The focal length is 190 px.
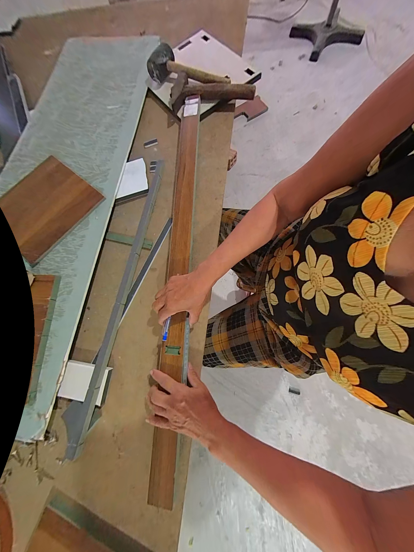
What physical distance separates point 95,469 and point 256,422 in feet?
2.237

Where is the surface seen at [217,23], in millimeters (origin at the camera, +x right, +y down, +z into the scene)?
(34, -861, 633)

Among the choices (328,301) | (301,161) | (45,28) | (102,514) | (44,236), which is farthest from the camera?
(301,161)

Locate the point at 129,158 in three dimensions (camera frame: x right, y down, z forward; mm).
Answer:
(-222, -336, 533)

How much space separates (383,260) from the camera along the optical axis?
18.0cm

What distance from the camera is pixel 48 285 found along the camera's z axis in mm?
412

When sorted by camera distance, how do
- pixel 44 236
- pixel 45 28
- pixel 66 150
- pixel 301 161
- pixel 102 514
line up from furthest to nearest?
1. pixel 301 161
2. pixel 45 28
3. pixel 66 150
4. pixel 44 236
5. pixel 102 514

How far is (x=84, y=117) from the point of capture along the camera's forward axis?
21.97 inches

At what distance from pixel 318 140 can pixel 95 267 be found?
4.724 feet

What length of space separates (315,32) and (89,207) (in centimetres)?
180.7

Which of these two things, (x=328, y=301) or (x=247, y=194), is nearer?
(x=328, y=301)

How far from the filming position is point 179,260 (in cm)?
43.3

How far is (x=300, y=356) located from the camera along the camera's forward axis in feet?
1.228

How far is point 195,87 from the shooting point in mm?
536

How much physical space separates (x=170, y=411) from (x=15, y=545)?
39.4 centimetres

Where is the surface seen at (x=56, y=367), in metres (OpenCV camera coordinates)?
(-0.318, 0.192, 0.393)

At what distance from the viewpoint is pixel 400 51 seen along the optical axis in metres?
1.178

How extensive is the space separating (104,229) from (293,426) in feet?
3.459

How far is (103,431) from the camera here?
389 mm

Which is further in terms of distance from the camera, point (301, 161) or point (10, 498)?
point (301, 161)

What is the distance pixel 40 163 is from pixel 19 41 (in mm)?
634

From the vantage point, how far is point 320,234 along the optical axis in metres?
0.230

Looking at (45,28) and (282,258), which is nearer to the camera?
(282,258)
